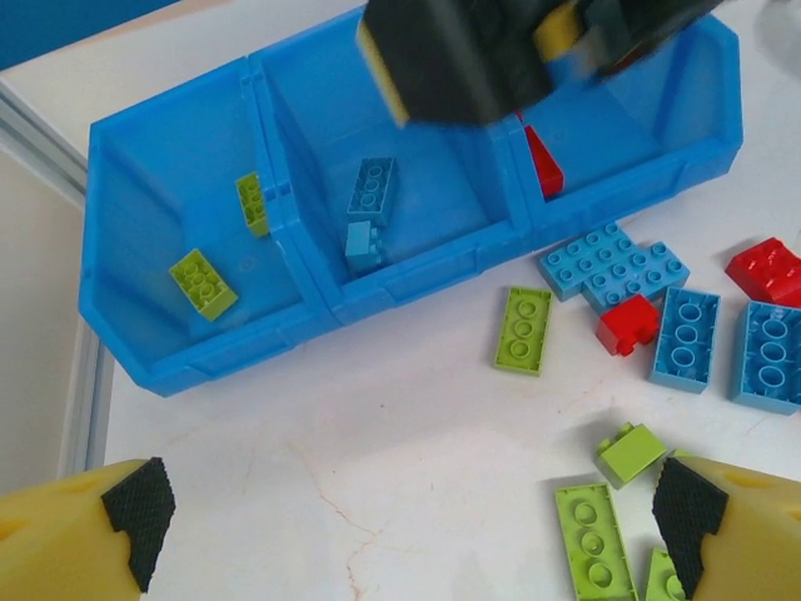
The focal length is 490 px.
If arms enter from the left and right edges of the photo and the nearer arm always does the grasp, should the left arm take the small red lego at x=552, y=178?
Answer:
No
In a coordinate system for this image where y increases upward, would the small red lego at x=552, y=178 get a lower y value than the lime green lego at x=593, y=541?
Answer:
No
